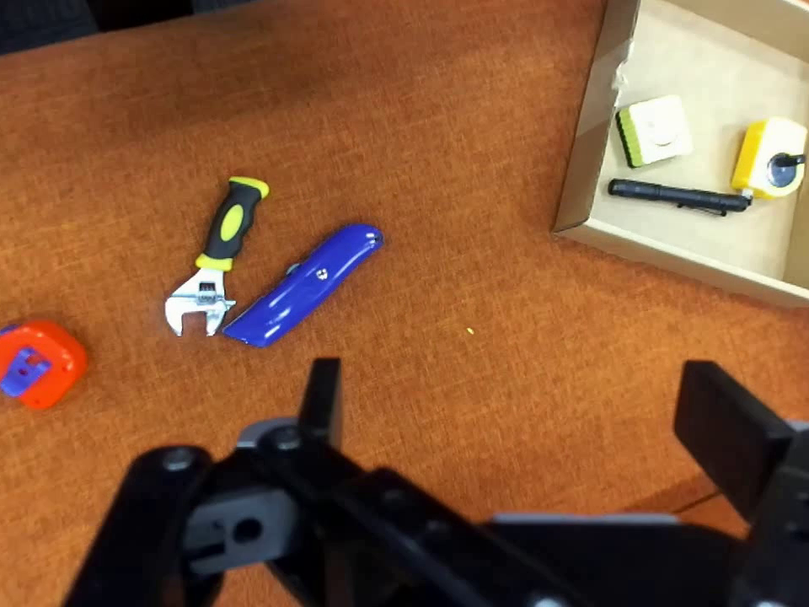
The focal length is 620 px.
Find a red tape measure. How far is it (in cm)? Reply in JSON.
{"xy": [61, 356], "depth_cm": 40.5}
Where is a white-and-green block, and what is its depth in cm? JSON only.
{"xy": [658, 131], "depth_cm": 52.5}
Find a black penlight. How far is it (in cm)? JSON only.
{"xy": [672, 196], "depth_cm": 52.9}
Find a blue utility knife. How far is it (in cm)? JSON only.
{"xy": [307, 285], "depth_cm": 45.4}
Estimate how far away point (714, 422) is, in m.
0.14
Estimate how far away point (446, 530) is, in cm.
8.6
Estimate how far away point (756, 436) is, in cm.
12.8
